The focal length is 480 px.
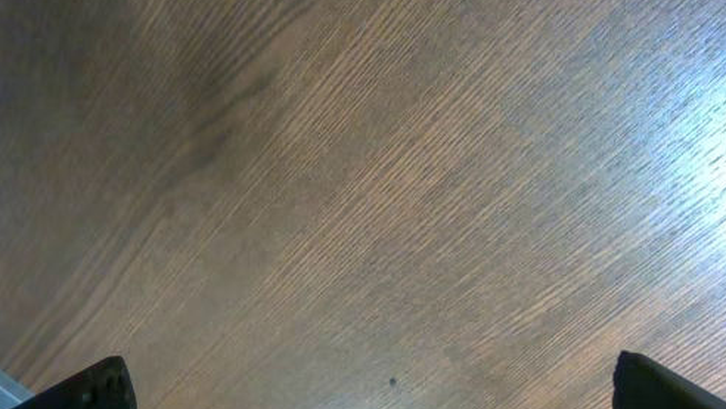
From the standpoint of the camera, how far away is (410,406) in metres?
0.29

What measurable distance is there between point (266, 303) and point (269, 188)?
7.3cm

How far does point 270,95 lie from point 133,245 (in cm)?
13.2

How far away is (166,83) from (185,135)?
2.9cm

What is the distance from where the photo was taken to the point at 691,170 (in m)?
0.22

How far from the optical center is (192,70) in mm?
251

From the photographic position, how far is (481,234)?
9.88 inches

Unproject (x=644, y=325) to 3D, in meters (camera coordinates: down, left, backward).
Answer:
(0.064, -0.149, -0.251)

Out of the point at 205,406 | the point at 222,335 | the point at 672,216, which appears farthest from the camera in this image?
the point at 205,406

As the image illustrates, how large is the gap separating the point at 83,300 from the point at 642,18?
0.35 meters

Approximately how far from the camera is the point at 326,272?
0.899ft

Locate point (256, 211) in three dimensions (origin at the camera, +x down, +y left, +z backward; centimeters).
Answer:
(0.4, 6.0, -27.0)

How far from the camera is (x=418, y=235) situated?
25.7cm

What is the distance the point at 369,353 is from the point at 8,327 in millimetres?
258

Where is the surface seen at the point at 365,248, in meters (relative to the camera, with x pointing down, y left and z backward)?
(0.024, -0.001, -0.265)

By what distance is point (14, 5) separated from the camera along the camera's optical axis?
0.26 meters

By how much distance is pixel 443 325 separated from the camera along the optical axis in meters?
0.27

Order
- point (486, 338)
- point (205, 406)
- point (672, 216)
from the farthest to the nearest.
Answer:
point (205, 406), point (486, 338), point (672, 216)

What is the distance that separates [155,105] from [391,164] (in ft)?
0.44

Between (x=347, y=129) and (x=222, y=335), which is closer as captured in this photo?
(x=347, y=129)

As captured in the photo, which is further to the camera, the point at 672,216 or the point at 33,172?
the point at 33,172

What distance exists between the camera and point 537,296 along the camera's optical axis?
25.6 cm
